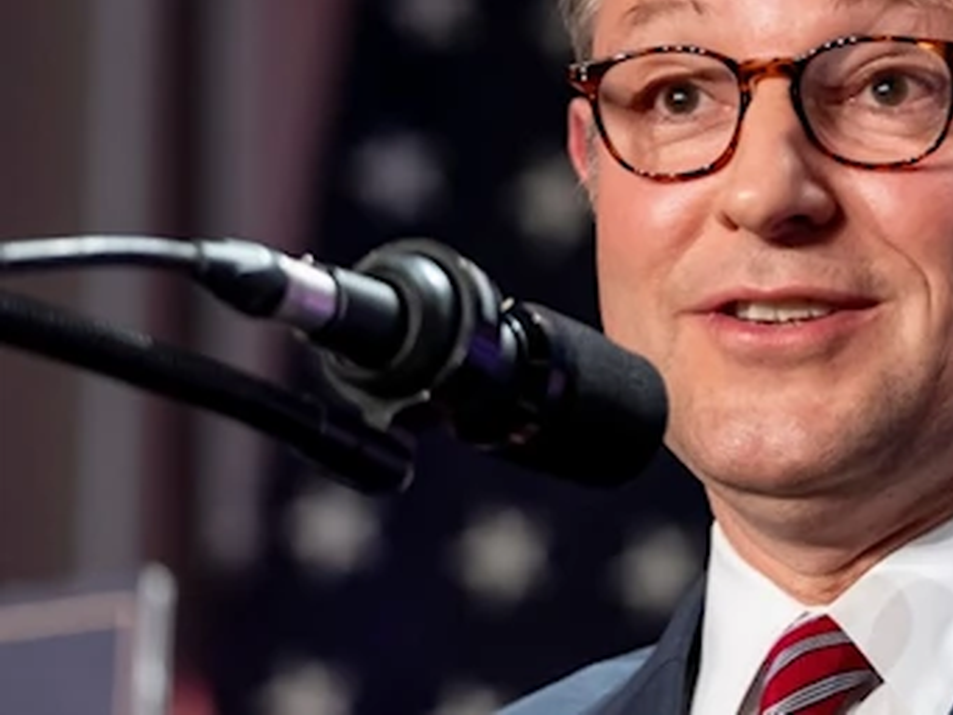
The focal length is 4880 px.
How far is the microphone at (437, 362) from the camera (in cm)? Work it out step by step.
Edges: (207, 243), (634, 479)
True size across the line of sight ≈ 20.5 cm
Size in the image = sqrt((634 - 207)^2 + (479 - 243)^2) = 488 px
Depth = focal length * true size / size in the image = 4880 * 20.5 / 488 = 205.0 cm
